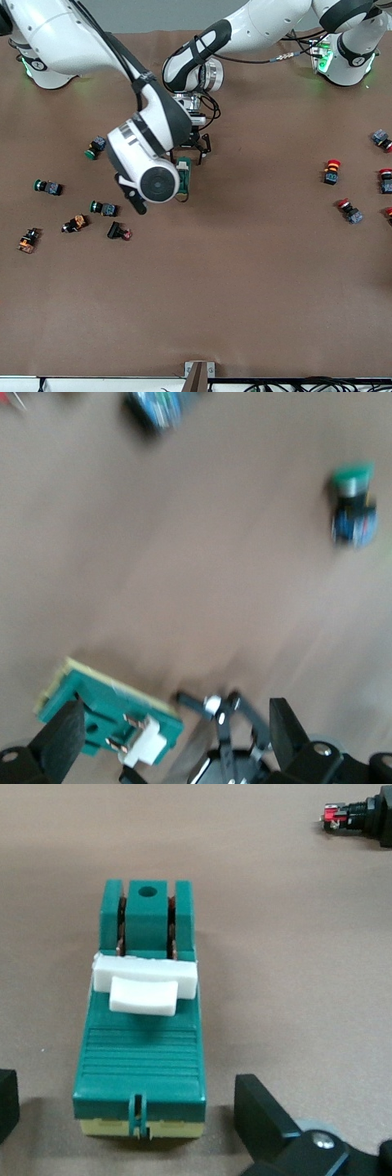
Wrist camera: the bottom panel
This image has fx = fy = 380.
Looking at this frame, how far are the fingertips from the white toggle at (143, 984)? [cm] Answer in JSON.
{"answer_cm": 5.8}
